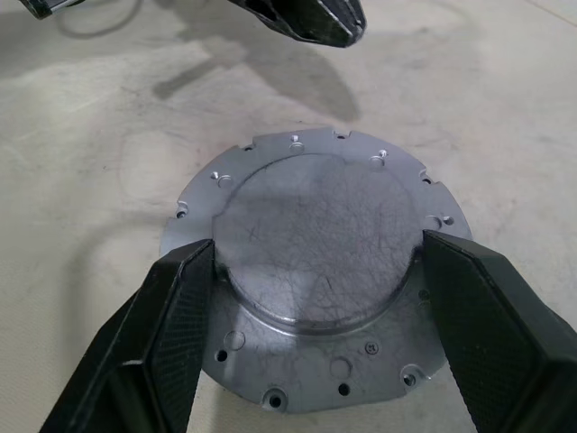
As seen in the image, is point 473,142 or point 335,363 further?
point 473,142

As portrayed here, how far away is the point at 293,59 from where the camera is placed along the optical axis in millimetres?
190

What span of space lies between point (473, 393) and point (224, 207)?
3.17 inches

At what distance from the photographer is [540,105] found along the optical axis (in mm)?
169

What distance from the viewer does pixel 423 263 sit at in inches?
3.92

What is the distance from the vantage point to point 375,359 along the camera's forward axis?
3.46 inches

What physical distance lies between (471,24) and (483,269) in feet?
0.633

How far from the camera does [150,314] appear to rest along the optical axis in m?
0.064

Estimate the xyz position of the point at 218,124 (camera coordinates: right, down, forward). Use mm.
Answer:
(-31, -44, 168)

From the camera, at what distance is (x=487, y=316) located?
0.220 ft

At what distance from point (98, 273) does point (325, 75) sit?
141 millimetres

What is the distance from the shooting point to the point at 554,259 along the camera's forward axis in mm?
129

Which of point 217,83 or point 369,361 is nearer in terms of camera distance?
point 369,361

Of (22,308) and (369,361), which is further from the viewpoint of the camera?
(22,308)

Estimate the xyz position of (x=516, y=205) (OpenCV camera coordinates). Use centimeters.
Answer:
(9.3, -0.5, 14.1)

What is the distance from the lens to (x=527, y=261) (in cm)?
12.9

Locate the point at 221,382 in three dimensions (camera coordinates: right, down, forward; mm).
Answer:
(-15, 40, 86)

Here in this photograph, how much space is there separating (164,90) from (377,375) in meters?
0.162

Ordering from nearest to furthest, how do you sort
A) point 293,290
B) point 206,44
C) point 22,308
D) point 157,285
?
point 157,285
point 293,290
point 22,308
point 206,44

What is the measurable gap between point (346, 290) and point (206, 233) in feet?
0.147

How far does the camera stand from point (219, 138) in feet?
0.536

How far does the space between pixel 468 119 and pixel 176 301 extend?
0.157 m

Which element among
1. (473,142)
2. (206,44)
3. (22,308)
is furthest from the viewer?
(206,44)
